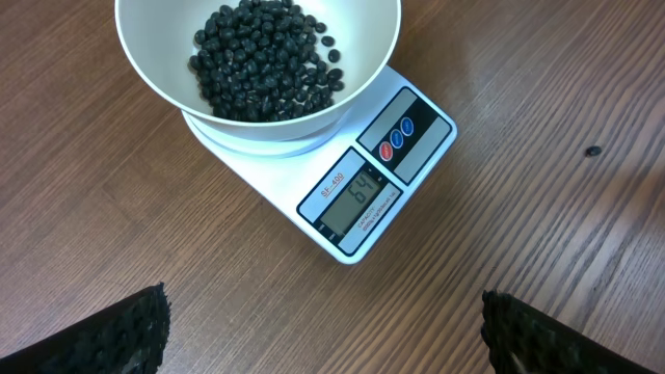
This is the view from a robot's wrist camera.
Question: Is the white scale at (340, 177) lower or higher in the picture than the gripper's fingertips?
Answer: In the picture, the white scale at (340, 177) appears higher than the gripper's fingertips.

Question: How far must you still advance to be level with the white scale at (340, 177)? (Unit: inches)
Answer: Close to 6.6 in.

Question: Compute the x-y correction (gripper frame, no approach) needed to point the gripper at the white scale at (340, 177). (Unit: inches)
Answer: The gripper should go 0.2 in to the right and 1.4 in down.

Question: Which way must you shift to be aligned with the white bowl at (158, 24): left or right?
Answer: Left, no doubt.

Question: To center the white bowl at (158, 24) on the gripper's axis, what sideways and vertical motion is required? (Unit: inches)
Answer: The sideways and vertical offset from the gripper's axis to the white bowl at (158, 24) is 4.6 in to the left and 2.8 in up.

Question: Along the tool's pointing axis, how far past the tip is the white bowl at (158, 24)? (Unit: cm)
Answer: 17.7 cm more.

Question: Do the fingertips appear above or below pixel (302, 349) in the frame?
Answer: In the frame, the fingertips are above pixel (302, 349).

